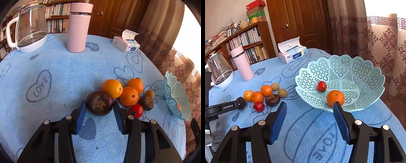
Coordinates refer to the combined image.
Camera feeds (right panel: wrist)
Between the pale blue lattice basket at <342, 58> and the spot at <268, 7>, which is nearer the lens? pale blue lattice basket at <342, 58>
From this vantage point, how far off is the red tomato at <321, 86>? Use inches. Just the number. 9.7
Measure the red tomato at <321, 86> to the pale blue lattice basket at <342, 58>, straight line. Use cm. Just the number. 12.5
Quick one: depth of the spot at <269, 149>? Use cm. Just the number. 15.0
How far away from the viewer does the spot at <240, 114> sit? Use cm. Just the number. 24.1
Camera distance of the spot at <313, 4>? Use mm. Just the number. 981
